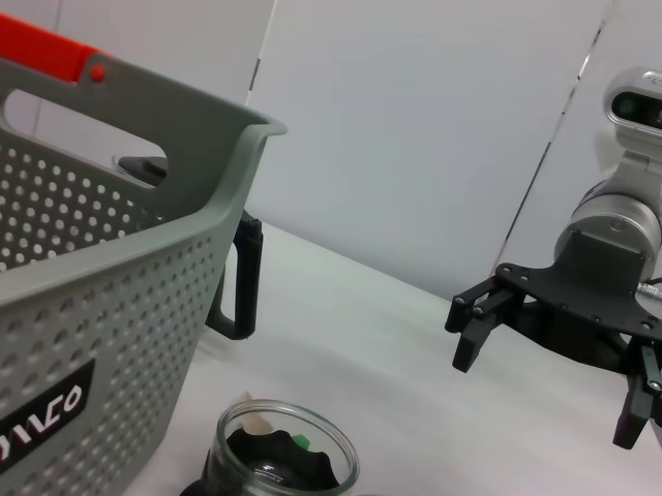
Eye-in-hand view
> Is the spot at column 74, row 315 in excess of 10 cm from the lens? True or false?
true
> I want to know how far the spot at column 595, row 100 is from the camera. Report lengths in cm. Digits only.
73.9
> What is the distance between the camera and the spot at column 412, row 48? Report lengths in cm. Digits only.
77.4
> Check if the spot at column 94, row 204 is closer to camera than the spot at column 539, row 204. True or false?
true
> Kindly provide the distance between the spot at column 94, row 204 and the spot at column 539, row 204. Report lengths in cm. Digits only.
56.9
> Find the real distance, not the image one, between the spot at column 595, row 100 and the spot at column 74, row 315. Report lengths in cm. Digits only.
70.4
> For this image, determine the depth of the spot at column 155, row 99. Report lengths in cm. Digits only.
34.8
